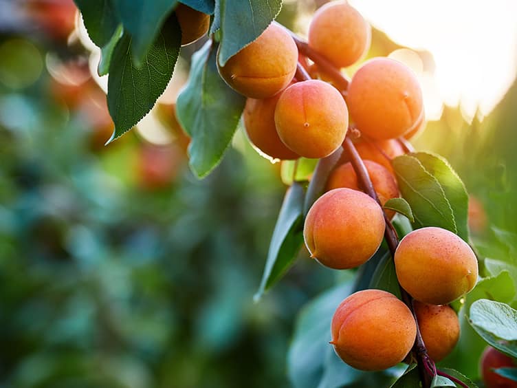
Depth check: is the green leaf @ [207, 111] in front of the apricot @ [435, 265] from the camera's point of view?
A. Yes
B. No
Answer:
B
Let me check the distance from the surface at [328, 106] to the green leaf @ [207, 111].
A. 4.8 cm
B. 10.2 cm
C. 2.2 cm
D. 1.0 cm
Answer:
B
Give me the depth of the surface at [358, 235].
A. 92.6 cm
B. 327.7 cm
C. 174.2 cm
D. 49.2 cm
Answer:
D
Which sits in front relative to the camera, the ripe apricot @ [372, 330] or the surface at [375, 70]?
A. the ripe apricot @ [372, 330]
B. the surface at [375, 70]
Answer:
A
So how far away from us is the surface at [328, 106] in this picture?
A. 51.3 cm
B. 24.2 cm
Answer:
A
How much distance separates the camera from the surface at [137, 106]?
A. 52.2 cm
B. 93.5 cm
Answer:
A
